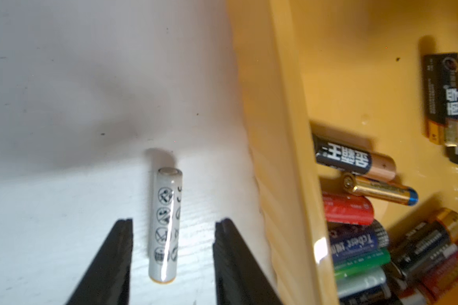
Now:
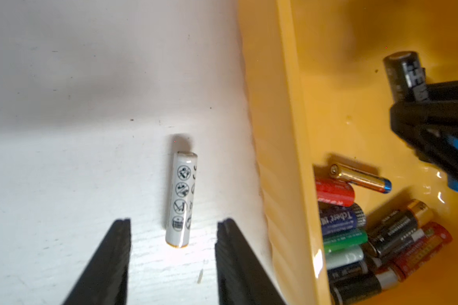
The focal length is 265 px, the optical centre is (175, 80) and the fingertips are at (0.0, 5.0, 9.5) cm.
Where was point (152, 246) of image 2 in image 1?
[135, 278]
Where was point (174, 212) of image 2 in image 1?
[156, 243]
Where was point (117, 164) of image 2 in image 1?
[88, 187]
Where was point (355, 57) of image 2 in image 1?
[370, 44]
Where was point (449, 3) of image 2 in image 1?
out of view
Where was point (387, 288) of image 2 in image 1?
out of view
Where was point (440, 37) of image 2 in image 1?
out of view
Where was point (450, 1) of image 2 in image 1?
out of view
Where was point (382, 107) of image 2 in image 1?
[404, 102]
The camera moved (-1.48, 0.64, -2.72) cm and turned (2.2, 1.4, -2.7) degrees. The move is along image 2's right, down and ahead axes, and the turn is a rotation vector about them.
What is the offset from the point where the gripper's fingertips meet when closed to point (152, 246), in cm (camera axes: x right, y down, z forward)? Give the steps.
In image 1: (135, 278)
Lens distortion: small
With the camera's turn undone = (135, 278) rotated by (-2.2, -1.4, 2.7) degrees = (117, 293)
Parallax in y = 293 - 246 = 47 px
Pixels from centre = 293 - 80 = 213 px
Depth = (focal length · move down - pixels from centre · move ahead) / parallax = (265 · 0.64 - 213 · (-2.72)) / 47 = (169.6 - (-579.36)) / 47 = 748.96 / 47 = 15.9 cm
Right of the camera ≈ -1.4 cm
Down from the camera ≈ 9.4 cm
Offset = (right, down, depth) - fingertips = (-1.4, 9.4, 15.9) - (0.0, 5.0, 9.5) = (-1.4, 4.4, 6.4) cm
If I closed now, would that point be between the fingertips? no
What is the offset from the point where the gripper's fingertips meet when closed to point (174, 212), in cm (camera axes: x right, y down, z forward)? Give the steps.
In image 1: (156, 243)
Lens distortion: small
With the camera's turn undone = (156, 243) rotated by (-2.2, -1.4, 2.7) degrees = (141, 257)
Parallax in y = 257 - 212 = 45 px
Pixels from centre = 257 - 80 = 177 px
Depth = (focal length · move down - pixels from centre · move ahead) / parallax = (265 · 0.64 - 177 · (-2.72)) / 45 = (169.6 - (-481.44)) / 45 = 651.04 / 45 = 14.5 cm
Right of the camera ≈ -0.1 cm
Down from the camera ≈ 6.8 cm
Offset = (right, down, depth) - fingertips = (-0.1, 6.8, 14.5) - (0.0, 5.0, 9.5) = (-0.1, 1.8, 5.0) cm
If I closed now, would that point be between the fingertips? no
